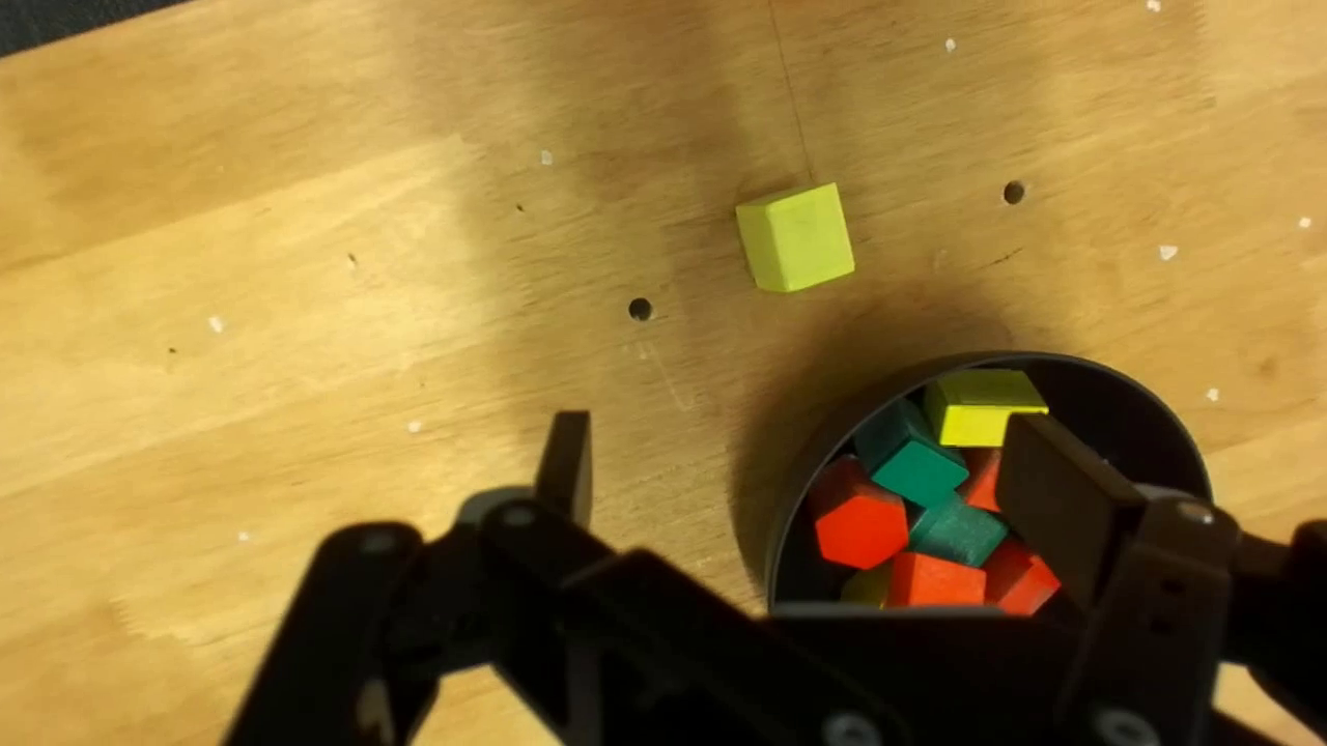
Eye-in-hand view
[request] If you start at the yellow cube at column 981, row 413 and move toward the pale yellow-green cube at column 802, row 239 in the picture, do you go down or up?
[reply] Up
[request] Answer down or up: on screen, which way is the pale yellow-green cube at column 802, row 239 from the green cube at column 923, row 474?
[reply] Up
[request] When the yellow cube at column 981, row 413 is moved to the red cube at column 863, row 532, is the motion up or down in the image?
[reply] Down
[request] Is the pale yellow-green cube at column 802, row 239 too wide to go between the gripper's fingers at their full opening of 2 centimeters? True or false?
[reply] True
